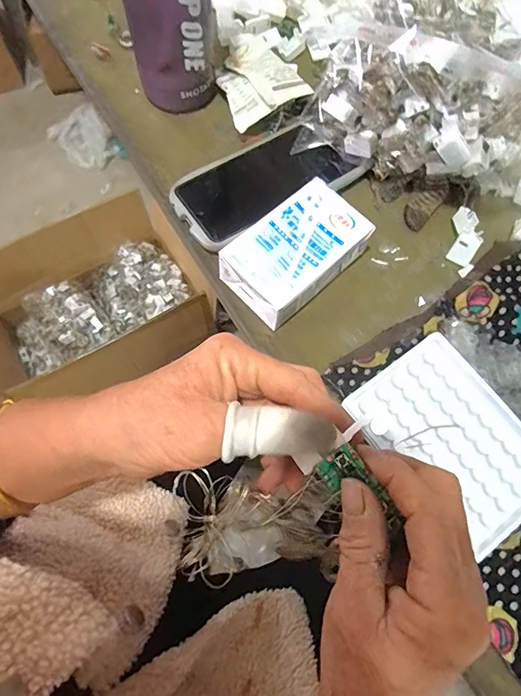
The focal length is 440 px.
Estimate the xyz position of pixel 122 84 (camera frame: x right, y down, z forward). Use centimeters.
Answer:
(-14.0, -26.6, 44.3)

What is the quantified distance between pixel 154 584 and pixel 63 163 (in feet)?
4.087

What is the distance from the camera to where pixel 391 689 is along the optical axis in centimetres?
17.3

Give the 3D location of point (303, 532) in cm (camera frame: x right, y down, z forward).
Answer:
(2.2, 9.5, 22.6)

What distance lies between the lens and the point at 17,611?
21.4cm

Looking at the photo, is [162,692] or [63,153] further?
[63,153]

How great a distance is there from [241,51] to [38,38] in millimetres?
1116

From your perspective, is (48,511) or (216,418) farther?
(48,511)

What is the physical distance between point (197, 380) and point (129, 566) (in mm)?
219

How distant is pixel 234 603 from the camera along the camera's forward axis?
374mm

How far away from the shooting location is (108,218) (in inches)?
35.27

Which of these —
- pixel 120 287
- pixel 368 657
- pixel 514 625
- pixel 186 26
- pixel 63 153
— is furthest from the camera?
pixel 63 153

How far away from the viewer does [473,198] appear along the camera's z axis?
391 mm

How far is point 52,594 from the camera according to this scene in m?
0.223

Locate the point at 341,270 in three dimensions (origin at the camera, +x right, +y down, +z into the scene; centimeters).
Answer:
(6.8, -6.4, 36.5)

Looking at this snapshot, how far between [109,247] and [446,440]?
2.757ft

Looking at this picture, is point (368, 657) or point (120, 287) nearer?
point (368, 657)

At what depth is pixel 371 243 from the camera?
0.383 metres

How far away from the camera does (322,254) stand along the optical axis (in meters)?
0.331

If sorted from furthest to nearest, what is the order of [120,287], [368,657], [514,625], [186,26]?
[120,287]
[186,26]
[514,625]
[368,657]

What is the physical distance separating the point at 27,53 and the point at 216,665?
5.482ft

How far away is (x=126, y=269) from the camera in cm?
94.3

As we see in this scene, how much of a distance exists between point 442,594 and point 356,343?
199mm
